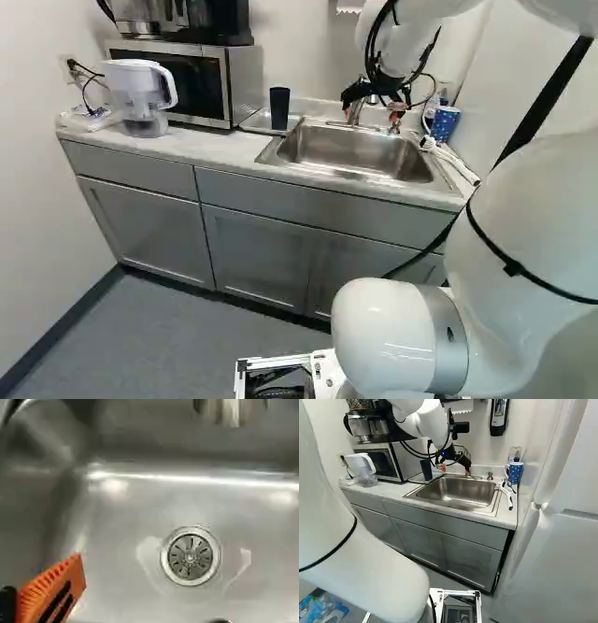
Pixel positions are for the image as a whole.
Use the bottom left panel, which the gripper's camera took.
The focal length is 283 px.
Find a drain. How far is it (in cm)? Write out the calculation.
Location: (191, 556)
Edges: (169, 578), (211, 536)
Span in the image = sqrt((211 - 169)^2 + (578 - 536)^2) = 59 px
Real span ≈ 11.6 cm
Distance = focal length * real span / span in the image = 283 * 11.6 / 59 = 55.6 cm
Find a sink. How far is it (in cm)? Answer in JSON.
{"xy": [275, 514], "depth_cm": 55.6}
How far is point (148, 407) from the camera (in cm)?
45.2
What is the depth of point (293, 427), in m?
0.456
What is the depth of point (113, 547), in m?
0.556
